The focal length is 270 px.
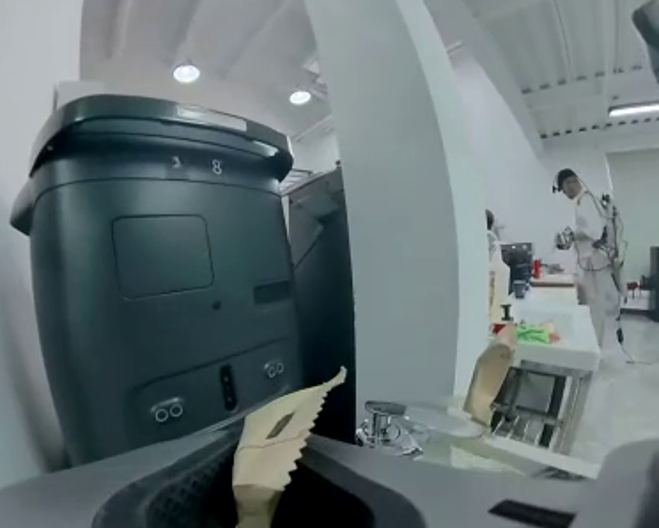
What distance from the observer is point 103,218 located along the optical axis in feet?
0.964

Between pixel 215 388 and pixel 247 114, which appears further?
pixel 247 114

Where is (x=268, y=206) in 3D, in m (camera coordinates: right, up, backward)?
(-0.127, 0.127, -0.567)

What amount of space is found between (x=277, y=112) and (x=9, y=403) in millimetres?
6888

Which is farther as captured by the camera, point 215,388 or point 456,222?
point 456,222

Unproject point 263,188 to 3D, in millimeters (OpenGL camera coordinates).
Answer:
(-135, 163, -554)

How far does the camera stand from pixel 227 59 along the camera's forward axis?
14.731ft

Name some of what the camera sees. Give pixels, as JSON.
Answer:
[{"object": "wrapped toothbrush", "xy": [271, 504]}]

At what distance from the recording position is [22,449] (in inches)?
8.08

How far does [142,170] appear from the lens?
1.126ft

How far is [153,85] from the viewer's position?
157.83 inches

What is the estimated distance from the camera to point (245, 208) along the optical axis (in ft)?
1.652

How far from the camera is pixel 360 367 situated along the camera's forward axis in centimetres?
64.5

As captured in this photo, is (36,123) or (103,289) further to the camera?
(36,123)

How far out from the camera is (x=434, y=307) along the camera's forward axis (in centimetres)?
50.2

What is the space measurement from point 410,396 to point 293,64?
6.218 metres

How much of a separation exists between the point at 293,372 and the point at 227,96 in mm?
6352

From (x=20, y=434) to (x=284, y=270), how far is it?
676 millimetres
